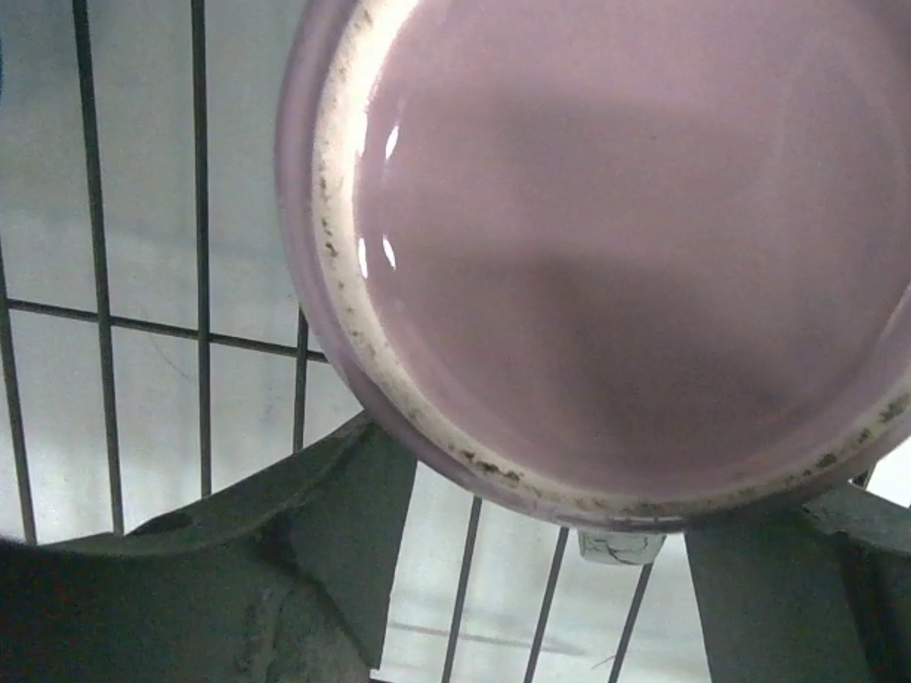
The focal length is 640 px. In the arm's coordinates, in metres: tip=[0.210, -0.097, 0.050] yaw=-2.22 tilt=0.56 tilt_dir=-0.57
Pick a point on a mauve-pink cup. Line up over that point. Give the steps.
Mauve-pink cup: at (657, 216)
Where the gripper would land: (550, 360)
Gap right in the picture ≈ 0.016 m
Gap up in the picture ≈ 0.053 m
Picture right, in the arm's axes = (cos(yaw), sin(yaw)) = (cos(-2.22), sin(-2.22)) = (-0.605, -0.797)
Picture up, in the arm's axes = (-sin(yaw), cos(yaw)) = (0.797, -0.605)
Move = gap right * picture right + gap up * picture up = 0.016 * (-0.605, -0.797) + 0.053 * (0.797, -0.605) = (0.033, -0.045) m
Target = tip + move = (0.210, -0.097) + (0.033, -0.045) = (0.243, -0.142) m
Length of the move = sqrt(0.033^2 + (-0.045)^2) = 0.056 m
Lined up already (within 0.02 m)? 0.056 >= 0.02, so no
